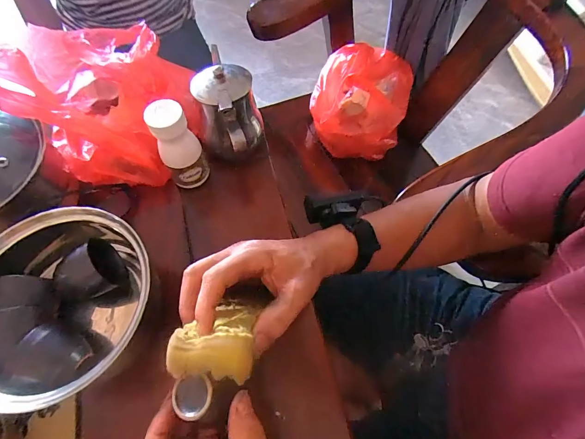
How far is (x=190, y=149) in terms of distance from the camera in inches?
14.96

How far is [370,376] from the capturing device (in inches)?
19.46

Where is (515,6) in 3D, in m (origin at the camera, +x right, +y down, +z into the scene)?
(0.398, -0.380, 0.570)

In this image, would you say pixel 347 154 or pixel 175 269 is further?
pixel 347 154

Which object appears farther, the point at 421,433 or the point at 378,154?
the point at 378,154

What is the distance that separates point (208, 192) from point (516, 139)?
0.469m

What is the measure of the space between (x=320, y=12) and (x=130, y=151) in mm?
516

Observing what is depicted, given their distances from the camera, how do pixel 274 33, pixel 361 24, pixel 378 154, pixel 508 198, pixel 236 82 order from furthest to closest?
pixel 361 24
pixel 378 154
pixel 274 33
pixel 236 82
pixel 508 198

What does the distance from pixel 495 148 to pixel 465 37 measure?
0.314 metres

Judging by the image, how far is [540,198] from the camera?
29.8cm

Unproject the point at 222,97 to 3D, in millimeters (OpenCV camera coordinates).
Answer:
(-77, -135, 352)

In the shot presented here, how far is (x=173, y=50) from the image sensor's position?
3.078ft

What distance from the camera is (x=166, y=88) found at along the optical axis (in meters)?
0.417

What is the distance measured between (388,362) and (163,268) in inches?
14.41

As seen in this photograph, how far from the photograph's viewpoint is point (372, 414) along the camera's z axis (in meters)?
0.463

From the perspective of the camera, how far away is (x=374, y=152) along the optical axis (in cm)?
76.0

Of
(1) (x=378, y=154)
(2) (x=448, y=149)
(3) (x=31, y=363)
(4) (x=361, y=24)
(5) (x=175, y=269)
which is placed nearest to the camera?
(3) (x=31, y=363)

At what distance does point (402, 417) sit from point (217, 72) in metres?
0.513

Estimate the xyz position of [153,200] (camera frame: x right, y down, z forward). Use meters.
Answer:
(-0.183, -0.025, 0.420)

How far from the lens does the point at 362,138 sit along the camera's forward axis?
2.280ft

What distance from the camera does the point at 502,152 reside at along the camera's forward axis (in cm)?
47.3

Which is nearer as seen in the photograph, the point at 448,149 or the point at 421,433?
the point at 421,433

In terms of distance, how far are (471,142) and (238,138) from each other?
1181 mm
